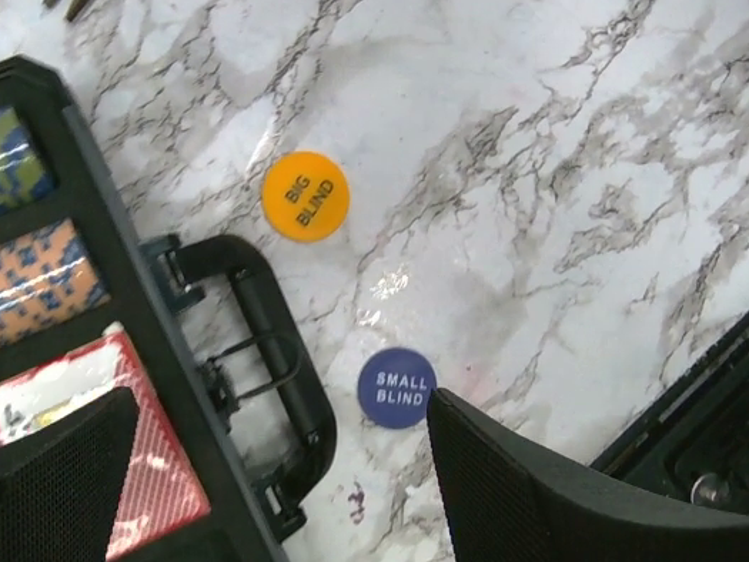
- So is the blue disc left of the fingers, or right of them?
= right
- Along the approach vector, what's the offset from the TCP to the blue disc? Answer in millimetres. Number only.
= 105
